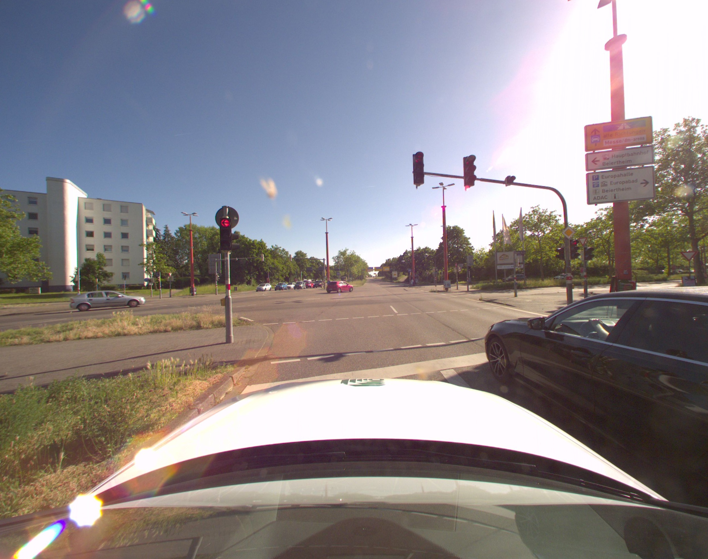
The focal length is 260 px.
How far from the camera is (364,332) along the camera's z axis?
7952 millimetres

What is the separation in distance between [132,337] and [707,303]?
37.3 ft

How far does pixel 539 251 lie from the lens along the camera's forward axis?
36.9 m

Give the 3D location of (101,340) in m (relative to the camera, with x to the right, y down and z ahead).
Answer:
(-7.60, 1.82, 7.82)

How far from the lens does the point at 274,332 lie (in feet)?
26.8

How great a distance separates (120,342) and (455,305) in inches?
570

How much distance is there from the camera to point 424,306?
1460 centimetres

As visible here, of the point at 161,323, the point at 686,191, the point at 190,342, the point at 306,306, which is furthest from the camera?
the point at 686,191

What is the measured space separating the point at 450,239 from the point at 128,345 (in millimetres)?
64774

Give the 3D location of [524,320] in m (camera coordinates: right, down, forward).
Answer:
(1.93, 0.50, 3.10)

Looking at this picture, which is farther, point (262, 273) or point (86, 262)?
point (262, 273)

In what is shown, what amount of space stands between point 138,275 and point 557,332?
7270cm

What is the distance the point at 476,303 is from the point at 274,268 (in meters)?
68.2

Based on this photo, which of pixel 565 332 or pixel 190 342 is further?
pixel 190 342

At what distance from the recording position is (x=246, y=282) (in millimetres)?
67781

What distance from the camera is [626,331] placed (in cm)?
211

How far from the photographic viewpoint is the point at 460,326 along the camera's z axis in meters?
8.67

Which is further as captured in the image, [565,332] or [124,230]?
[124,230]

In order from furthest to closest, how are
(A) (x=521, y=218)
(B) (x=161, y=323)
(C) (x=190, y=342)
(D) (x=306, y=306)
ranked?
1. (A) (x=521, y=218)
2. (D) (x=306, y=306)
3. (B) (x=161, y=323)
4. (C) (x=190, y=342)

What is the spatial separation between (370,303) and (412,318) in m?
6.89

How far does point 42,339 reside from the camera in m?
7.92

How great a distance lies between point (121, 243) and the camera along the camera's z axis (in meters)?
55.2

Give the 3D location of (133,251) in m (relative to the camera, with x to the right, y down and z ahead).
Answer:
(-47.76, -5.53, 56.18)
